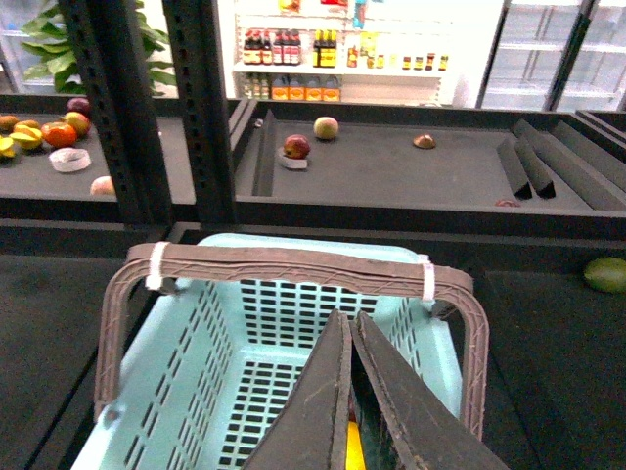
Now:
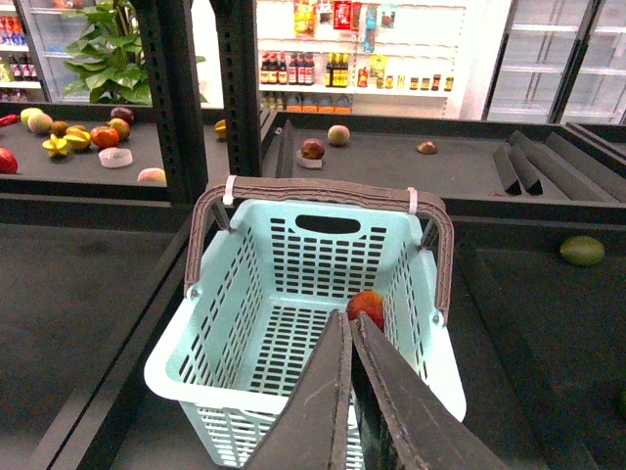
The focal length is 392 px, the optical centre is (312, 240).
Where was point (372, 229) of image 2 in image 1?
hidden
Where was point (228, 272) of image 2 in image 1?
[175, 351]
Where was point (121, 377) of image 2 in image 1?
out of view
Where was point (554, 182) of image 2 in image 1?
[567, 182]
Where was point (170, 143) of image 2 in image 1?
[117, 155]
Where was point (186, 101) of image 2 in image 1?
[133, 102]
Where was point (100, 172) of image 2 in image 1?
[49, 180]
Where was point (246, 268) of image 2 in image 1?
[206, 330]
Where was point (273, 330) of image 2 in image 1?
[244, 399]
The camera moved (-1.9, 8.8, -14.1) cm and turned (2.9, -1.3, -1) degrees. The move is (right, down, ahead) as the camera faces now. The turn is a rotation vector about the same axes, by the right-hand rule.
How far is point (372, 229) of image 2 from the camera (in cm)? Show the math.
Same point in image 1: hidden, so can't triangulate
Depth ≈ 64.8 cm
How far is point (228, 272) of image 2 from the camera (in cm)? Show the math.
Same point in image 1: (175, 351)
Lens distortion: small
With the camera's turn undone = (175, 351) rotated by (-2.9, 1.3, 1) degrees = (181, 369)
Parallax in y = 369 − 272 = 97 px
Pixels from centre = 369 − 240 = 129 px
Depth = (focal length × move down − pixels from centre × move ahead) ÷ parallax = (392 × 8.8 − 129 × (-14.1)) ÷ 97 = (3449.6 − (-1818.9)) ÷ 97 = 5268.5 ÷ 97 = 54.3 cm
